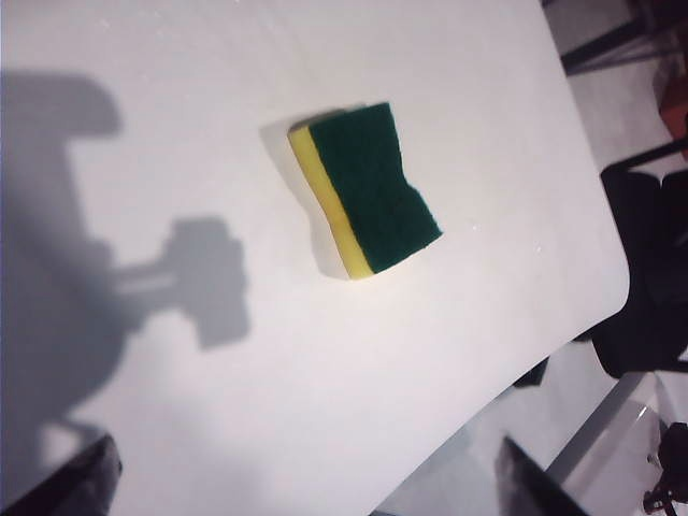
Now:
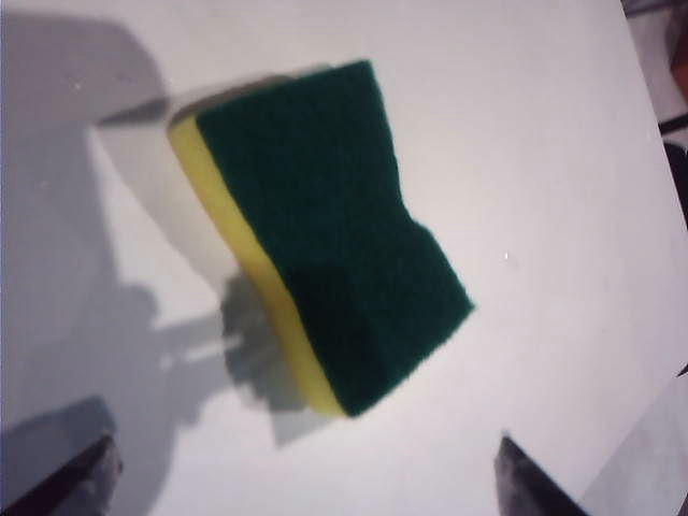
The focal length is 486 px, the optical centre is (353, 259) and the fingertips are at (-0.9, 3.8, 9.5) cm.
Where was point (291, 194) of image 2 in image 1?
[347, 166]
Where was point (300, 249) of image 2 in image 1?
[350, 193]
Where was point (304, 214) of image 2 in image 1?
[353, 176]
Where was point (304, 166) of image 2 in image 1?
[354, 153]
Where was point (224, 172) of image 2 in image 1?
[320, 152]
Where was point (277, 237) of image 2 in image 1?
[341, 184]
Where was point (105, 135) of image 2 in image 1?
[262, 134]
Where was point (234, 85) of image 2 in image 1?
[317, 113]
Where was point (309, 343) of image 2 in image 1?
[353, 240]
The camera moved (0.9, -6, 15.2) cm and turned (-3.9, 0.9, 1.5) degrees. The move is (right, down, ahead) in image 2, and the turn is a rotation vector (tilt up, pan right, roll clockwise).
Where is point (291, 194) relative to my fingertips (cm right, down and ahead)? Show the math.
Same point in image 1: (347, 166)
Lens distortion: small
Corrected for the turn = (347, 166) rotated by (3.9, -0.9, -1.5) degrees = (336, 131)
Disparity in y = 131 - 194 = -63 px
Pixels from centre = 131 - 259 = -128 px
Depth = (focal length · move down - pixels from centre · move ahead) / disparity = (486 · (-6) - (-128) · 15.2) / (-63) = (-2916 - (-1945.6)) / (-63) = -970.4 / (-63) = 15.4 cm
Right of the camera = (x - centre x) · depth / focal length = (291 - 353) · 15.4 / 486 = -2.0 cm
Down from the camera = (y - centre y) · depth / focal length = (194 - 259) · 15.4 / 486 = -2.1 cm
Offset = (right, down, depth) - fingertips = (-2.0, -2.1, 15.4) - (-0.9, 3.8, 9.5) = (-1.1, -5.9, 5.9) cm
If I closed now, would that point be between the fingertips? no
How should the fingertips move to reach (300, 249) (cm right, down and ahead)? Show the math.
Same point in image 1: (350, 193)
Lens distortion: small
Corrected for the turn = (350, 193) rotated by (3.9, -0.9, -1.5) degrees = (340, 159)
Disparity in y = 159 - 249 = -90 px
Pixels from centre = 159 - 259 = -100 px
Depth = (focal length · move down - pixels from centre · move ahead) / disparity = (486 · (-6) - (-100) · 15.2) / (-90) = (-2916 - (-1520)) / (-90) = -1396 / (-90) = 15.5 cm
Right of the camera = (x - centre x) · depth / focal length = (300 - 353) · 15.5 / 486 = -1.7 cm
Down from the camera = (y - centre y) · depth / focal length = (249 - 259) · 15.5 / 486 = -0.3 cm
Offset = (right, down, depth) - fingertips = (-1.7, -0.3, 15.5) - (-0.9, 3.8, 9.5) = (-0.8, -4.1, 6.0) cm
If I closed now, would that point be between the fingertips? no
